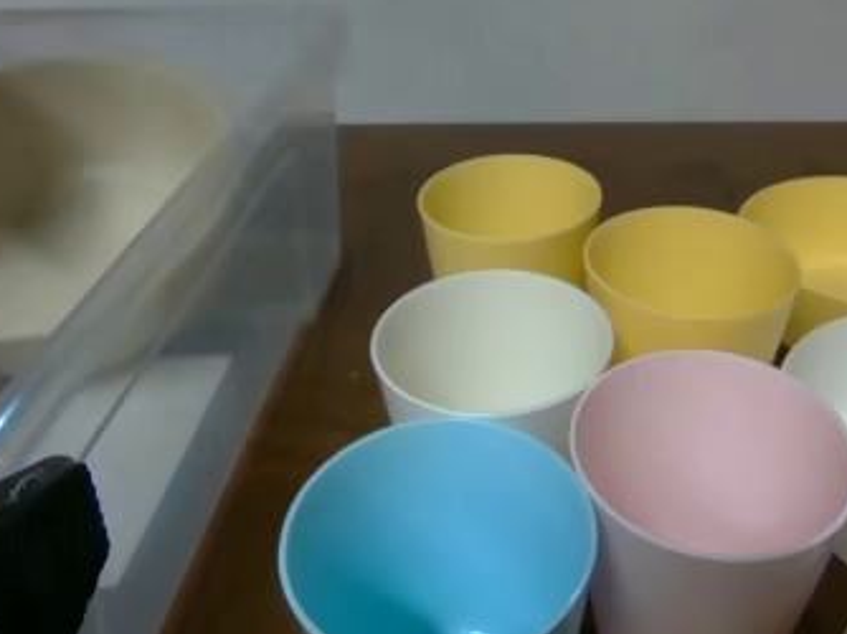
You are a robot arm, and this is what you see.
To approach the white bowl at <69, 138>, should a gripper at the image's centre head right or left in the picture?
Left.
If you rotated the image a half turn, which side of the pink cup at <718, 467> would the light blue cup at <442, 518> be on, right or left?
Right.
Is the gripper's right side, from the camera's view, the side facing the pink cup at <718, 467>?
Yes.
